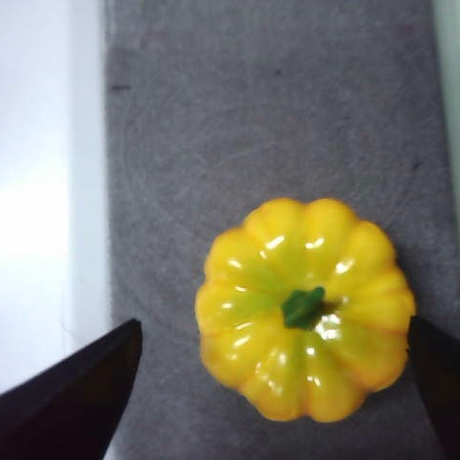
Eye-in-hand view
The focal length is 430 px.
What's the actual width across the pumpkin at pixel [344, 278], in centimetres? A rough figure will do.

roughly 8 centimetres

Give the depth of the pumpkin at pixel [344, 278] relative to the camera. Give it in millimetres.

roughly 144 millimetres

